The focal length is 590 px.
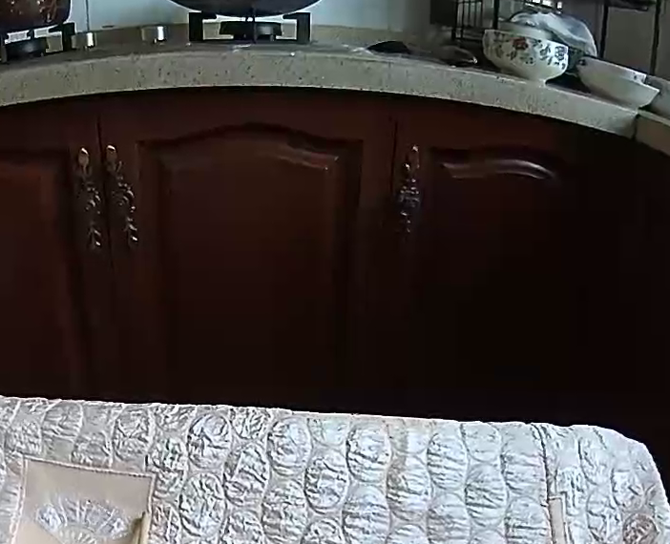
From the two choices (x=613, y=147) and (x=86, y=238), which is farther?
(x=613, y=147)

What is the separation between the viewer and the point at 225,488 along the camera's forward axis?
1.220 ft

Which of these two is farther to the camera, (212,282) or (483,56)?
(483,56)

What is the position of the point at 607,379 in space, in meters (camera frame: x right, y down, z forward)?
(0.471, 0.153, 0.925)

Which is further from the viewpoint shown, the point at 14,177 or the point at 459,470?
the point at 14,177

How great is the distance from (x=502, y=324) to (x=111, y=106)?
68.6cm

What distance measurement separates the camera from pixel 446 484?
385 millimetres

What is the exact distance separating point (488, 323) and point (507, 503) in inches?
23.68

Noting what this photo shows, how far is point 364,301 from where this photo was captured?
35.83 inches

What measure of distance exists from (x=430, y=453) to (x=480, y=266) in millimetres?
561

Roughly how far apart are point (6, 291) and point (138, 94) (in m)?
0.36

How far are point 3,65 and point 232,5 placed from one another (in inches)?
14.69

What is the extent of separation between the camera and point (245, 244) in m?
0.84

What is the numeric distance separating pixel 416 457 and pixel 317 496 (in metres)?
0.08

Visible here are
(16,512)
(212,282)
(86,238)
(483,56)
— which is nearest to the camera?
(16,512)

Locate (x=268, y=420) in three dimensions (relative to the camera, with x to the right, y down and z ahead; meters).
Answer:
(-0.046, 0.105, 0.405)

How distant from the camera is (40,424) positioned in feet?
1.25

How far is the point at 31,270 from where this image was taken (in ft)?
2.60

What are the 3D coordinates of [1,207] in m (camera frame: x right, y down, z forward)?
(-0.462, -0.116, 0.747)

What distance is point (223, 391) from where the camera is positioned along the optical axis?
936 millimetres

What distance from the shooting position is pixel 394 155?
82.6cm

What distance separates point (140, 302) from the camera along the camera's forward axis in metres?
0.85

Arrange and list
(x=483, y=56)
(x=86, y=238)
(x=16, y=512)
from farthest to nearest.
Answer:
1. (x=483, y=56)
2. (x=86, y=238)
3. (x=16, y=512)
